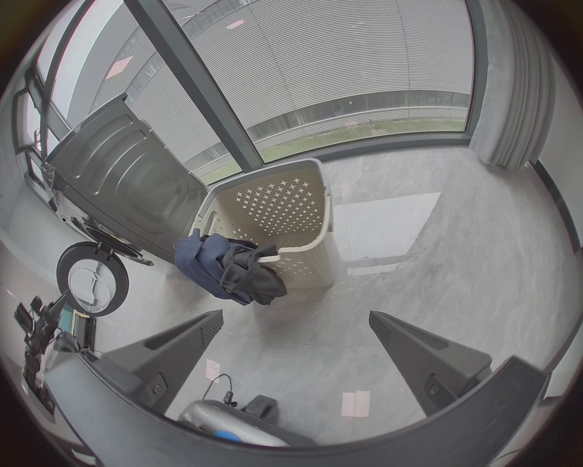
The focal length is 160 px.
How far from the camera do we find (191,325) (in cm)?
7.1

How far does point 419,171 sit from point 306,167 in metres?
0.672

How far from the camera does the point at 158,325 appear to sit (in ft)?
2.343

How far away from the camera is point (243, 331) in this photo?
21.64 inches

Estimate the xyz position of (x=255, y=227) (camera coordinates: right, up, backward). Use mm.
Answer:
(-149, 24, -641)

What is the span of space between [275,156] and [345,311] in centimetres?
95.2

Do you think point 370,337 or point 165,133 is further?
point 165,133

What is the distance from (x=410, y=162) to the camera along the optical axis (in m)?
0.677

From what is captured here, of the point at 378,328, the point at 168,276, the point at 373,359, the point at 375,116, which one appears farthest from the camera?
the point at 168,276

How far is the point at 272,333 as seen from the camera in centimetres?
51.0

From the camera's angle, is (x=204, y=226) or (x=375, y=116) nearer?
(x=204, y=226)

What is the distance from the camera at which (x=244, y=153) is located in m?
0.814

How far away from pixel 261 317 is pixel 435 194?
0.910 m

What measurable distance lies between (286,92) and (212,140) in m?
0.537

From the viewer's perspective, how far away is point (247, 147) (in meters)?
0.848

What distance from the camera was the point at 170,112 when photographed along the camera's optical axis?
651mm

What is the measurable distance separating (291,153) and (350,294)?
873mm

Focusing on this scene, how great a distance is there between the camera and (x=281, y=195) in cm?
48.3

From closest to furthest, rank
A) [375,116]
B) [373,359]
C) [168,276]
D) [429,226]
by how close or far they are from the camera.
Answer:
[373,359] → [429,226] → [375,116] → [168,276]

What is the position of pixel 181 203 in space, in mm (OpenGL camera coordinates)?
(-453, 120, -558)

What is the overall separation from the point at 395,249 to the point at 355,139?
0.701 m

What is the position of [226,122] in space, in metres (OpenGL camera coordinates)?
(-0.333, 0.566, -0.671)

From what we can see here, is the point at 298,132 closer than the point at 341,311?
No
